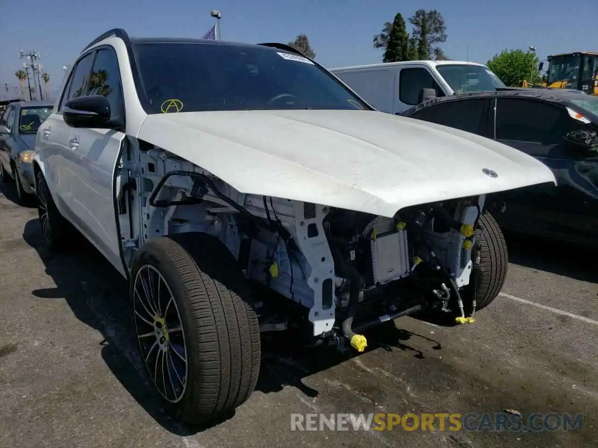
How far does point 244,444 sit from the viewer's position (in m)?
2.44

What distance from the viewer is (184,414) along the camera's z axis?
242cm

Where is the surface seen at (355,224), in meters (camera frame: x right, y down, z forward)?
(0.27, 0.00, 2.51)

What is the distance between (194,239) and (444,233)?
4.47 ft

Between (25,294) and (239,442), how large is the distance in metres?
2.79

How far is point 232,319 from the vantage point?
229 cm

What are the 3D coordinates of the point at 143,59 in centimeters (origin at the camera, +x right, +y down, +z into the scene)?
(-95, -100, 323)

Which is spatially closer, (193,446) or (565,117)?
(193,446)

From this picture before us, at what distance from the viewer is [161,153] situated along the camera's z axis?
2.69 metres

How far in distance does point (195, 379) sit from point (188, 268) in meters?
0.48

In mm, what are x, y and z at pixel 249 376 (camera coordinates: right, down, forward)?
(-222, 689, 2385)

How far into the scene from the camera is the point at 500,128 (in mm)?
5398

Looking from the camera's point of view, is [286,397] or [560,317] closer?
[286,397]

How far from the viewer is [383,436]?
2.51 metres

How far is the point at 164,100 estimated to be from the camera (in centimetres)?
299

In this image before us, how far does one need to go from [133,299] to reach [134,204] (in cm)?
54

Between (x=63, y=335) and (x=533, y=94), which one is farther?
(x=533, y=94)

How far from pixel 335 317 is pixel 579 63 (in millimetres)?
18910

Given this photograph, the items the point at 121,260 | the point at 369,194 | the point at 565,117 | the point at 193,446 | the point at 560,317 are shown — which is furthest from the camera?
the point at 565,117

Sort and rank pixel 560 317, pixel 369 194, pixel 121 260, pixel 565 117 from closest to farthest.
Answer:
pixel 369 194, pixel 121 260, pixel 560 317, pixel 565 117

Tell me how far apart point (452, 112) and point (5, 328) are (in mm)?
4754

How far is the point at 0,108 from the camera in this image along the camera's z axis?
13961mm

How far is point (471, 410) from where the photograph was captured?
2715mm
